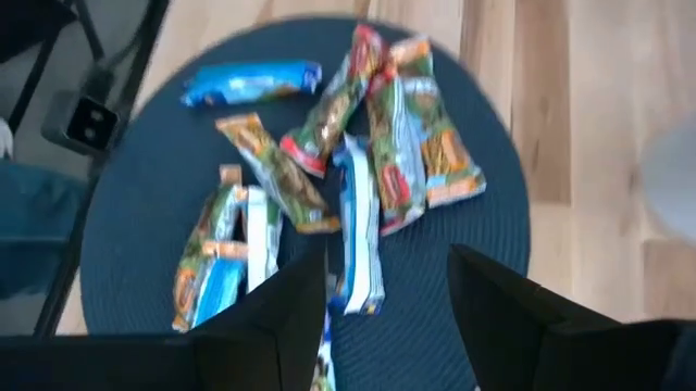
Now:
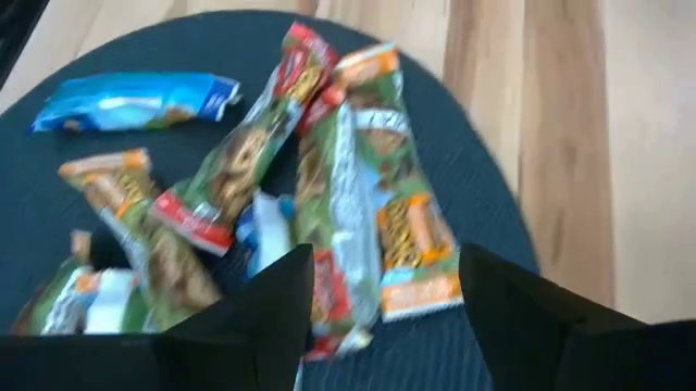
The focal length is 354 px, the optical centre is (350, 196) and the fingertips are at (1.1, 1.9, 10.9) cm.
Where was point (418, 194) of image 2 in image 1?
[447, 130]
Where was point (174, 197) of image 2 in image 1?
[291, 139]
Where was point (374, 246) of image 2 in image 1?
[421, 163]
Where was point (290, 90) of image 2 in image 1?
[360, 70]
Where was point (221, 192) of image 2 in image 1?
[320, 135]
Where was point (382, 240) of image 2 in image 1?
[425, 160]
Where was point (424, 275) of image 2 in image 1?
[453, 179]
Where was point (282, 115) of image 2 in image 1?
[357, 85]
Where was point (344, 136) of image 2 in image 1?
[398, 97]
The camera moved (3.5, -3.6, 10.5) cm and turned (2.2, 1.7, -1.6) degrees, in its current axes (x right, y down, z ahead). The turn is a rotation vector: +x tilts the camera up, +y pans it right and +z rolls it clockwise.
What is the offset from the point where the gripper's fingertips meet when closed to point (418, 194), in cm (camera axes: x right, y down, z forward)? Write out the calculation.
Match in image 1: (447, 130)
Lens distortion: small
Corrected for the turn = (447, 130) rotated by (-2.2, -1.7, 1.6) degrees = (437, 147)
Disparity in y = 147 - 194 = -47 px
Pixels from centre = 147 - 196 = -49 px
Depth = (focal length · move down - pixels from centre · move ahead) / disparity = (354 · (-3.6) - (-49) · 10.5) / (-47) = (-1274.4 - (-514.5)) / (-47) = -759.9 / (-47) = 16.2 cm
Right of the camera = (x - centre x) · depth / focal length = (418 - 350) · 16.2 / 354 = 3.1 cm
Down from the camera = (y - centre y) · depth / focal length = (194 - 196) · 16.2 / 354 = -0.1 cm
From the fingertips = (right, down, depth) - fingertips = (3.1, -0.1, 16.2) - (1.1, 1.9, 10.9) = (2.0, -2.0, 5.3) cm
Between the fingers? no
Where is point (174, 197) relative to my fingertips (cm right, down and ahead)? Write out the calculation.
Match in image 1: (291, 139)
Lens distortion: small
Corrected for the turn = (291, 139) rotated by (-2.2, -1.7, 1.6) degrees = (282, 151)
Disparity in x = 282 - 174 = 108 px
Pixels from centre = 282 - 350 = -68 px
Depth = (focal length · move right - pixels from centre · move ahead) / disparity = (354 · 3.5 - (-68) · 10.5) / 108 = (1239 - (-714)) / 108 = 1953 / 108 = 18.1 cm
Right of the camera = (x - centre x) · depth / focal length = (174 - 350) · 18.1 / 354 = -9.0 cm
Down from the camera = (y - centre y) · depth / focal length = (197 - 196) · 18.1 / 354 = 0.1 cm
From the fingertips = (right, down, depth) - fingertips = (-9.0, 0.1, 18.1) - (1.1, 1.9, 10.9) = (-10.1, -1.8, 7.2) cm
Between the fingers? no
